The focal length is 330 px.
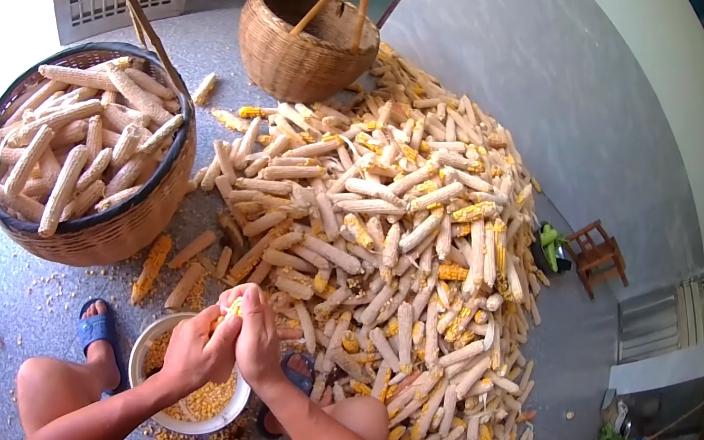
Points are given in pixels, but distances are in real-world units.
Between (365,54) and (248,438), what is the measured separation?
4.106 ft

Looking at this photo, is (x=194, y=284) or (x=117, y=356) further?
(x=194, y=284)

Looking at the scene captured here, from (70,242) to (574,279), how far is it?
8.639 feet

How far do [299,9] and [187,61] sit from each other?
540 millimetres

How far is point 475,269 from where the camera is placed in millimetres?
841

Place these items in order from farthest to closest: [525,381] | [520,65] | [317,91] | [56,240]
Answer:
[520,65], [525,381], [317,91], [56,240]

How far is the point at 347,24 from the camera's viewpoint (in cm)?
128.2

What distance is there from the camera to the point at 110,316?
2.129ft

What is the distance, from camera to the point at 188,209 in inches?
35.24

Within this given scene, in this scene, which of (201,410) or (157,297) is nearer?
(201,410)

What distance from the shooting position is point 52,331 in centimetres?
54.9

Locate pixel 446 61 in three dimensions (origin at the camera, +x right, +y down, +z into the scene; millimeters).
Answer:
(619, -993, 1812)

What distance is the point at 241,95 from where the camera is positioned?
3.880 feet

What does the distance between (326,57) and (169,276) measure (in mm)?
818

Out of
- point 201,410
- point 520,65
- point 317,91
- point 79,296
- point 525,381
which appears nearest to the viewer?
point 201,410

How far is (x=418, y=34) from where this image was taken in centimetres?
170.5

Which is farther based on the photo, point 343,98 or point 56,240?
point 343,98

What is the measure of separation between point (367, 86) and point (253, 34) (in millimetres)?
877

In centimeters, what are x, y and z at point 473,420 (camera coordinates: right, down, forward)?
(44.0, 65.0, 88.8)

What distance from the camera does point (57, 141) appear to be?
401 mm

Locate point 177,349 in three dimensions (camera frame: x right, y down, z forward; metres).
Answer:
(-0.198, 0.148, 0.313)

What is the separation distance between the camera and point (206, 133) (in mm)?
1030

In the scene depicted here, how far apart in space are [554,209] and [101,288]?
284.1 centimetres
